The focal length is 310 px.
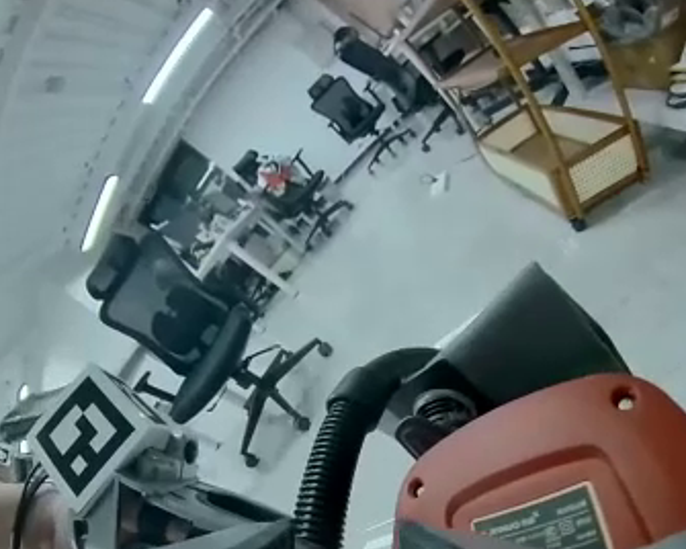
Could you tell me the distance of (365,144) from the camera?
16.887ft

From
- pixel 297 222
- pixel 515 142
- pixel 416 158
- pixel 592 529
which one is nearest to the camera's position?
pixel 592 529

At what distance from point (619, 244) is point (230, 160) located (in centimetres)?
526.7

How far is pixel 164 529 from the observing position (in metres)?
0.11

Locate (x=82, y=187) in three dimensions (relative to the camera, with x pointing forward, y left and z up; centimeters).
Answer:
(362.9, 343.2, 140.0)

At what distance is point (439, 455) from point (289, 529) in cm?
10.8

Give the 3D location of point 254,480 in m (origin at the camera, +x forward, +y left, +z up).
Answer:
(1.112, 0.399, -0.870)

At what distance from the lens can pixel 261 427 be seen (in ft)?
4.64

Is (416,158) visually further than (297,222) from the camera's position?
No

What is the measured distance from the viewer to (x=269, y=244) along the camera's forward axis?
3.44 m

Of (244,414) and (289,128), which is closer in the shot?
(244,414)

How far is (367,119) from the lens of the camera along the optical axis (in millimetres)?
3437

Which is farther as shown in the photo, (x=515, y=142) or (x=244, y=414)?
(x=244, y=414)

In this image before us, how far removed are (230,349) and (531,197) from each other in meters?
1.19

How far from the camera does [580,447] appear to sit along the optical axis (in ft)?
0.33

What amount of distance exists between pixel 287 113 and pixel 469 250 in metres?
4.68

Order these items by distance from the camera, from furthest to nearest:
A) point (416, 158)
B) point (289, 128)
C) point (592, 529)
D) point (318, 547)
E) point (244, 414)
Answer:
point (289, 128), point (416, 158), point (244, 414), point (318, 547), point (592, 529)

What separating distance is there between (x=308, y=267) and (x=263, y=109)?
330.1 cm

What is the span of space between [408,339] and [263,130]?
4.87 metres

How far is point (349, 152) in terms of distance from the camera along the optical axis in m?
5.11

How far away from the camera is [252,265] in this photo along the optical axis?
2475 millimetres

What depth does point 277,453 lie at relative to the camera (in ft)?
3.70

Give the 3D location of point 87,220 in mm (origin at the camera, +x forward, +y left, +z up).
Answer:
(3883, 3605, 1007)
